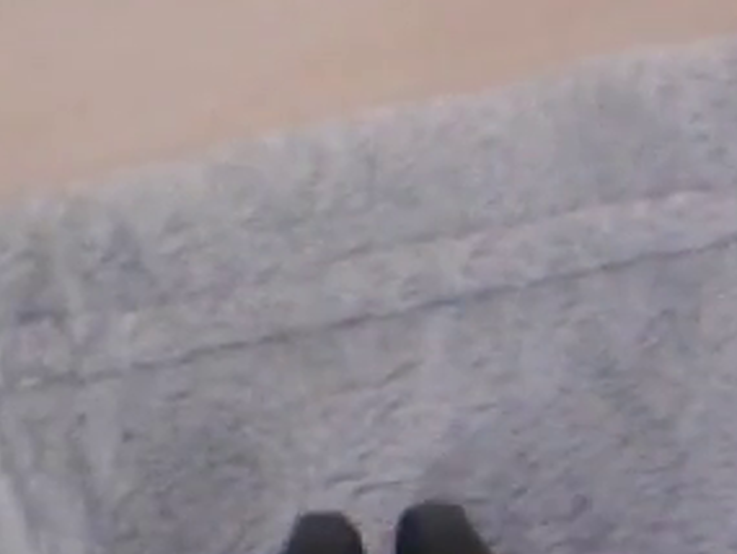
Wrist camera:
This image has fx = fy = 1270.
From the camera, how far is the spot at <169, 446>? approx. 0.15 m
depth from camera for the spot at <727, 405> approx. 0.15 m
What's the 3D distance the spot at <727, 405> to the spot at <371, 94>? approx. 0.06 m
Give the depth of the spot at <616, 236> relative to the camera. approx. 0.16 m
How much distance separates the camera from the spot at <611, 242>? approx. 0.16 m
